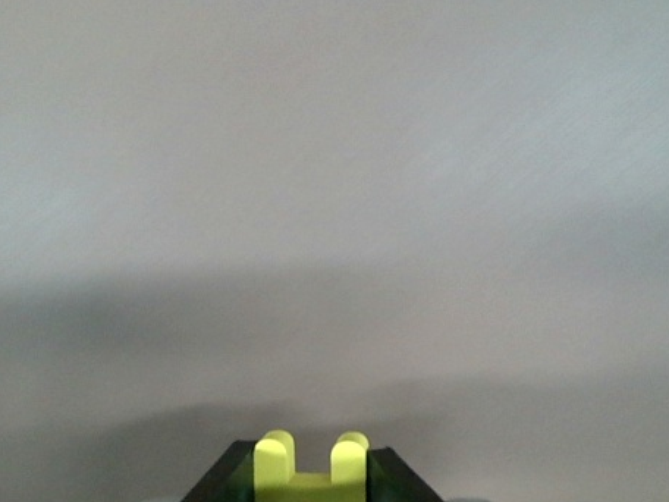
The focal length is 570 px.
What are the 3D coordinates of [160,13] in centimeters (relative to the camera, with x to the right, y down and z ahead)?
(-6.7, -9.1, 22.1)

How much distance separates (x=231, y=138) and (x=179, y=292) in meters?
0.063

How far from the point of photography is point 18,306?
0.228 metres

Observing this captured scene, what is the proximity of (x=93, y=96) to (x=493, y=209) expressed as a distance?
16.2cm

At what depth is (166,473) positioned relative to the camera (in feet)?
0.747

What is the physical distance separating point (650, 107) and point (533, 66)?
4.8 cm

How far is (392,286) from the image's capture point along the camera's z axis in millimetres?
220

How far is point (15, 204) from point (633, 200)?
0.791ft

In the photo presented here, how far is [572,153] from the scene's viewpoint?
21.5cm

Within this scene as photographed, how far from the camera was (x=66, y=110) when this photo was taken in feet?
0.736

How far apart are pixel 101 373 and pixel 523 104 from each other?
19.6cm

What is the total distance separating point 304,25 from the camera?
0.717ft

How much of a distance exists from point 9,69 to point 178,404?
0.147 meters

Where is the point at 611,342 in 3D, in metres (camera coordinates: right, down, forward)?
(0.108, 0.036, 0.216)

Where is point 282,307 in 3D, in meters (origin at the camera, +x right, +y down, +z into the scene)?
(-0.020, 0.022, 0.223)

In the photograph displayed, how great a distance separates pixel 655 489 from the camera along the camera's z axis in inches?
8.57

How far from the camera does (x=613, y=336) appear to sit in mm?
216

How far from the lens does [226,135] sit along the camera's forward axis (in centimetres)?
22.2
